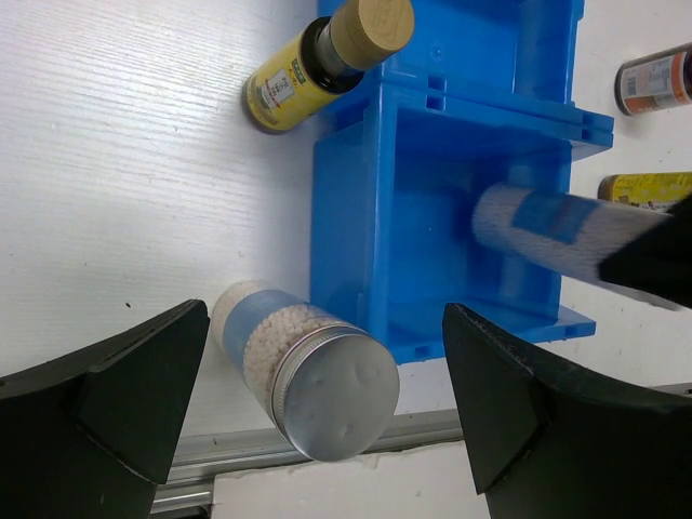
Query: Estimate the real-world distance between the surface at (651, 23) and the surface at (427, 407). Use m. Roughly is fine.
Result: About 0.52 m.
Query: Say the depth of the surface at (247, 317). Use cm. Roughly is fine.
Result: It's 24 cm away.
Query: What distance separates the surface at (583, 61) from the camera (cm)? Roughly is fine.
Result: 45 cm or so.
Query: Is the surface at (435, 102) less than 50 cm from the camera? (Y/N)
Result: Y
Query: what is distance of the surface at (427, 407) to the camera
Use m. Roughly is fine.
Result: 0.40 m, roughly.
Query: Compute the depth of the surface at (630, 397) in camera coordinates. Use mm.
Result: It's 66 mm away.
